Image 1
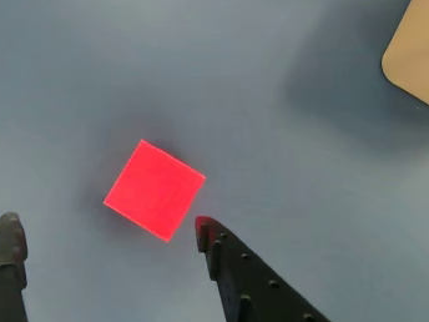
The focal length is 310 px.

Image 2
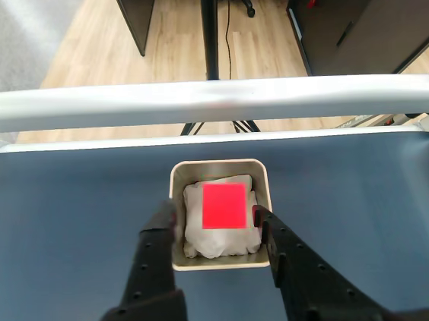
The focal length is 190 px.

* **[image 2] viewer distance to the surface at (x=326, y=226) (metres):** 0.21
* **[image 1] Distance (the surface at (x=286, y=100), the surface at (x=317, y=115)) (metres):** 0.02
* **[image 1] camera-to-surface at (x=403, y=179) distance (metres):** 0.24
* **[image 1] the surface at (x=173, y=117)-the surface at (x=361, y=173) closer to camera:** surface at (x=173, y=117)
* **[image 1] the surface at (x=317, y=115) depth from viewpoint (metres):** 0.22
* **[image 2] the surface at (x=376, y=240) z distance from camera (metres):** 0.20
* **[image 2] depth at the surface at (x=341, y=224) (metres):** 0.21
